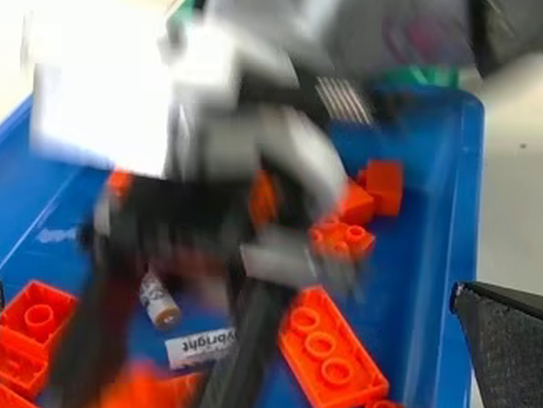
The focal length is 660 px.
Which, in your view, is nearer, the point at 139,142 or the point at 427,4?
the point at 139,142

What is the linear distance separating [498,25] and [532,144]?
0.583ft

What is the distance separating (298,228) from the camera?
17.8 centimetres

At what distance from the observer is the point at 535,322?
87 mm

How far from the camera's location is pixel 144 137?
146 millimetres

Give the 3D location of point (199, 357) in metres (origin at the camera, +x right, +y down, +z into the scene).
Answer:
(-0.030, 0.064, 0.272)

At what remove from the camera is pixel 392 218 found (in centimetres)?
34.8

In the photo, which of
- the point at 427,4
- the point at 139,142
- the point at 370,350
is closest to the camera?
the point at 139,142

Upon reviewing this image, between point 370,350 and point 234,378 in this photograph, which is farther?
point 370,350

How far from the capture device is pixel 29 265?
31.8 cm

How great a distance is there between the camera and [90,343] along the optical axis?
17.1 centimetres

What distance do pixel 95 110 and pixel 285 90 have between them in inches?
2.33

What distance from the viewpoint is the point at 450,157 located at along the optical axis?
33.2cm

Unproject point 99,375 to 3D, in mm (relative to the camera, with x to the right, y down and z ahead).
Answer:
(-47, 47, 173)

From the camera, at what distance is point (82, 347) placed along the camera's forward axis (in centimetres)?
17.1

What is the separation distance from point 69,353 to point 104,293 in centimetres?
1.9

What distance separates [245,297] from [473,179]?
14.4cm

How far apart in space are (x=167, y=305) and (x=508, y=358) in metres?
0.205

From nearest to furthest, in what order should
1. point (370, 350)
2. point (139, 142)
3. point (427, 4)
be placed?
1. point (139, 142)
2. point (427, 4)
3. point (370, 350)

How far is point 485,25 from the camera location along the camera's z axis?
224 millimetres

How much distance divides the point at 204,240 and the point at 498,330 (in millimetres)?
87

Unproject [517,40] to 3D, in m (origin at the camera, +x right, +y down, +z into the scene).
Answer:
(0.079, -0.053, 0.233)
